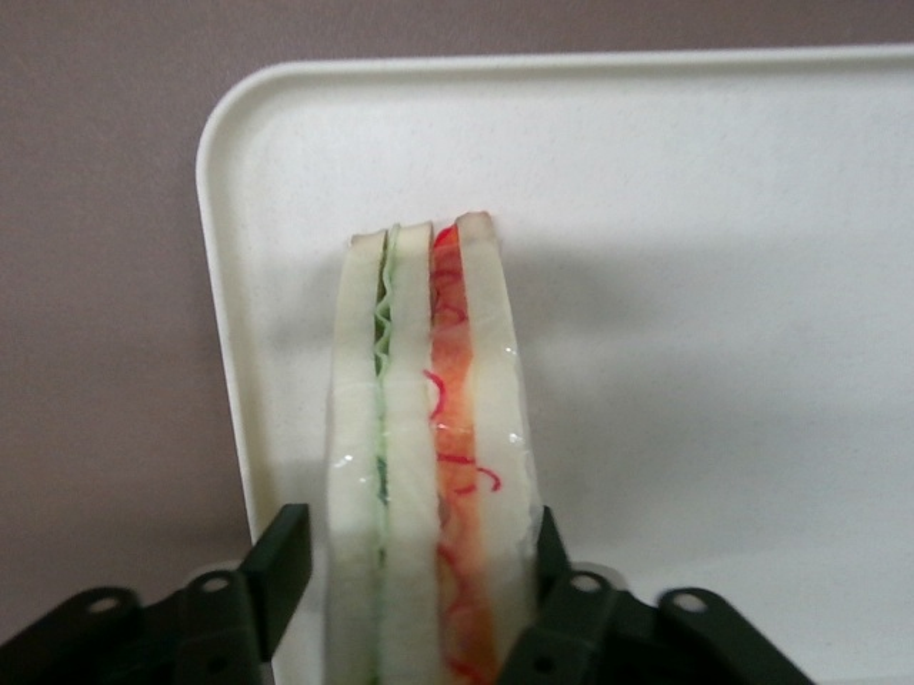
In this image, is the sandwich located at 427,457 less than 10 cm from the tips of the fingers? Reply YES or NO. YES.
